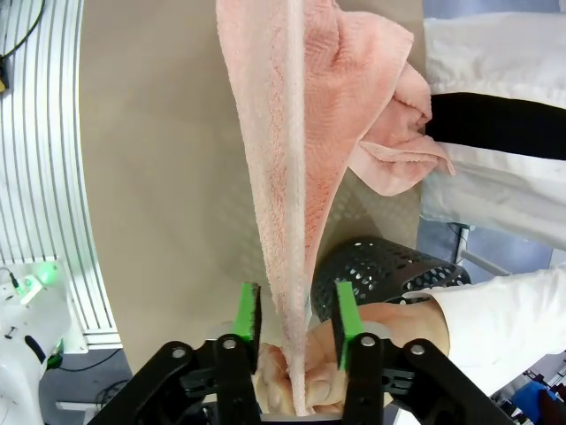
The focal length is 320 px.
Looking at the spot at pixel <126, 328> and the spot at pixel <455, 257>, what sits nearer the lens is the spot at pixel <126, 328>.
Comparing how far the spot at pixel <65, 383> and the spot at pixel <53, 48> are from the camera, the farther is the spot at pixel <65, 383>.
In terms of distance to the camera, between the spot at pixel <82, 103> and the spot at pixel <144, 318> the larger belongs to the spot at pixel <144, 318>.
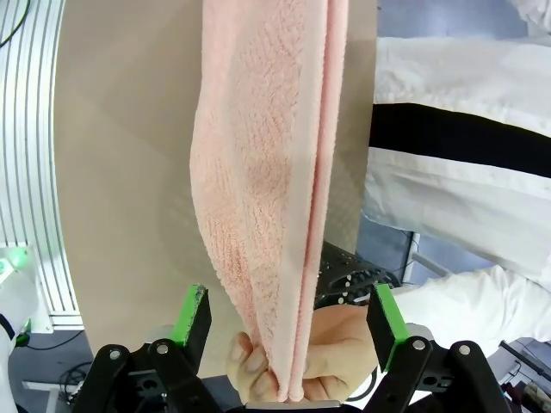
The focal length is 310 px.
Looking at the spot at pixel <183, 278> and the spot at pixel <534, 230>, what sits nearer the lens is the spot at pixel <534, 230>.
Comparing how far the spot at pixel <350, 218> and the spot at pixel <169, 101> are from the camera, the farther is the spot at pixel <350, 218>.
In terms of distance to the camera, between the spot at pixel <86, 58> and the spot at pixel <433, 55> the larger belongs to the spot at pixel <433, 55>.
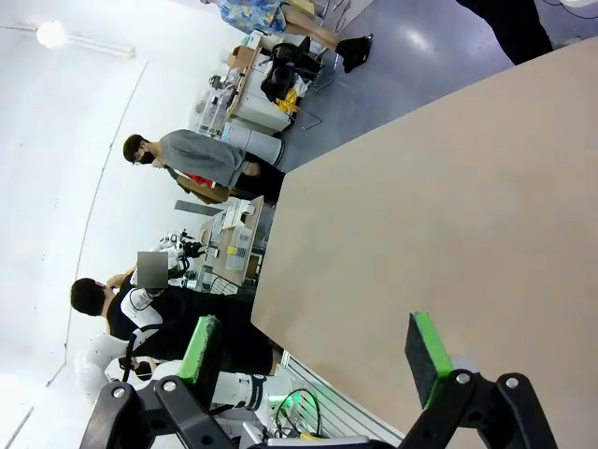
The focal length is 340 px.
Looking at the spot at pixel <536, 325> and the spot at pixel <49, 182>, what sits nearer the lens is the spot at pixel <536, 325>.
Comparing how far the spot at pixel <284, 228> and the spot at pixel <343, 224> are from the camera, the farther is the spot at pixel <284, 228>.
In terms of distance to the camera, between the spot at pixel <412, 401> and the spot at pixel <121, 101> the larger belongs to the spot at pixel <121, 101>.
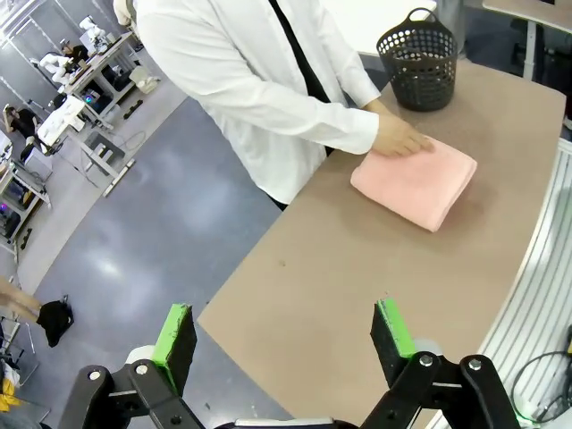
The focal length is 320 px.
Looking at the spot at pixel <317, 351> and the spot at pixel <105, 69>, what sits nearer the lens is the spot at pixel <317, 351>.
Comparing how far the spot at pixel <107, 40> and the spot at pixel <501, 274> are from the camera, the farther is the spot at pixel <107, 40>.
In terms of distance to the camera, between the spot at pixel <349, 338> and the spot at pixel <19, 141> the larger belongs to the spot at pixel <19, 141>.
